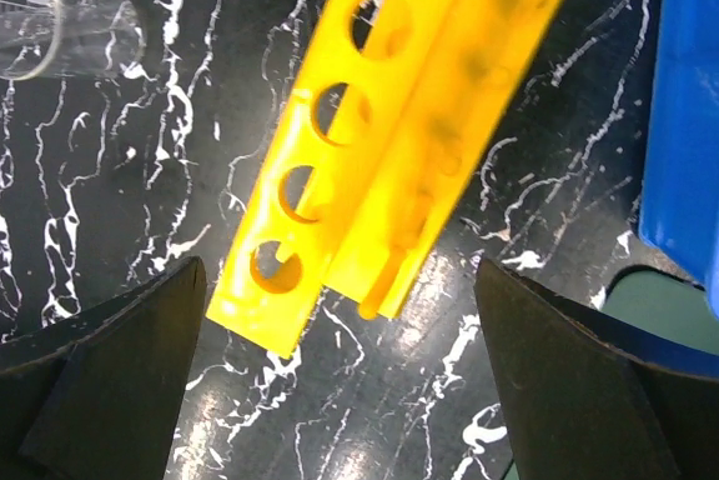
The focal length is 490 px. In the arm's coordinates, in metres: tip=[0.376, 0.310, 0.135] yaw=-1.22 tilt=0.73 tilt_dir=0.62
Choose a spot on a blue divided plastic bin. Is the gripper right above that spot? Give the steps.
Blue divided plastic bin: pixel (690, 201)
Spot straight below the gripper: (393, 202)
Offset right in the image ≈ 0.124 m
Offset up in the image ≈ 0.012 m
Image right, in the arm's axes = (cos(yaw), sin(yaw)) = (cos(-1.22), sin(-1.22)) = (0.344, -0.939)
Image up, in the arm's axes = (-sin(yaw), cos(yaw)) = (0.939, 0.344)
Move = offset right * image right + offset up * image up = 0.124 * (0.344, -0.939) + 0.012 * (0.939, 0.344) = (0.054, -0.112) m
New position = tip + move = (0.376, 0.310) + (0.054, -0.112) = (0.430, 0.198) m
Distance to move = sqrt(0.054^2 + (-0.112)^2) = 0.124 m
Lined up (within 0.02 m)? 0.124 >= 0.02, so no
